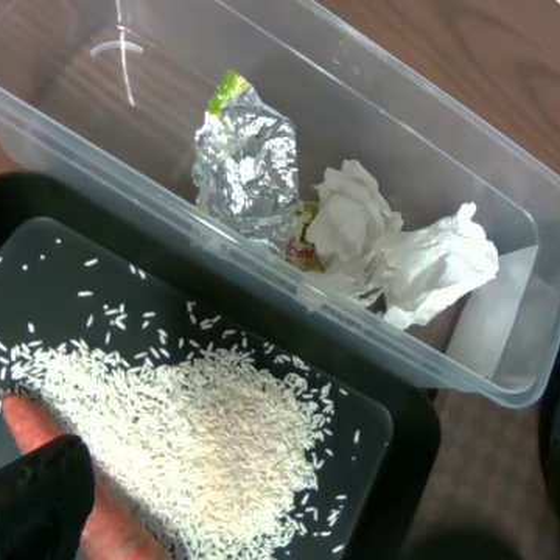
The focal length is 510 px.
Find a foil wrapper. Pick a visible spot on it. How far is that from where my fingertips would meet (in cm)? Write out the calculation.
Where the fingertips would meet: at (312, 460), depth: about 9.5 cm
Foil wrapper: at (246, 134), depth: about 28.5 cm
Forward = object depth - fingertip depth = 28.5 - 9.5 = 19.0 cm
Right of the fingertips: about -3.9 cm
Down from the fingertips: about -11.6 cm
Straight-line distance = sqrt(forward^2 + right^2 + down^2) = sqrt(19.0^2 + (-3.9)^2 + (-11.6)^2) = 22.6 cm
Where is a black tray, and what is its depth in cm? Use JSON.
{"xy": [25, 218], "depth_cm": 26.9}
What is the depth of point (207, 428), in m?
0.276
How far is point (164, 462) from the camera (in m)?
0.265
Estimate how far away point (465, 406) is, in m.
0.334
